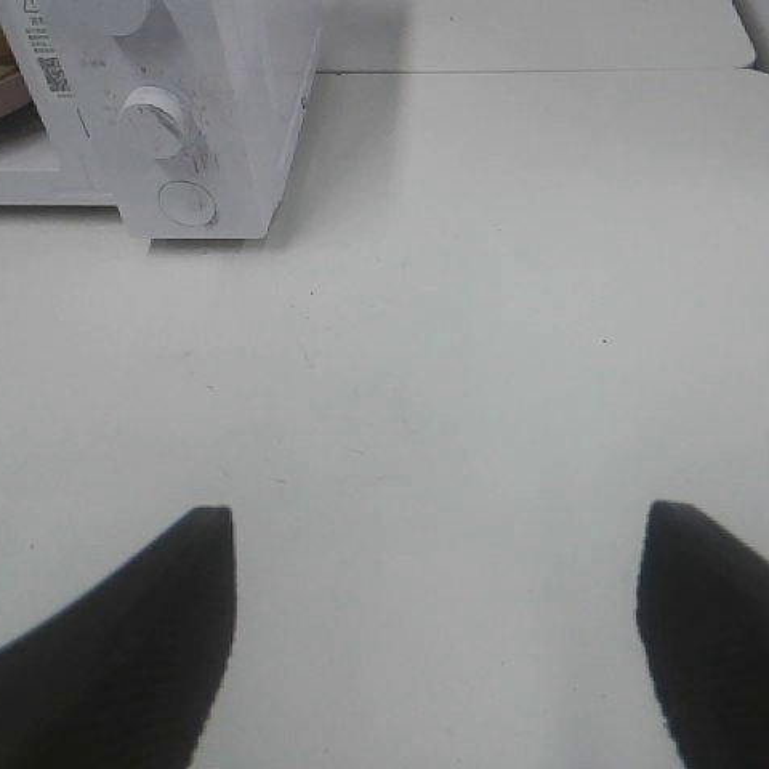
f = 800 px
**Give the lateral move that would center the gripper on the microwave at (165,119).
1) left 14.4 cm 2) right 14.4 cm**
1

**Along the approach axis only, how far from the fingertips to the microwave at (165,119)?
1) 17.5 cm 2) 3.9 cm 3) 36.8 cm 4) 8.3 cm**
3

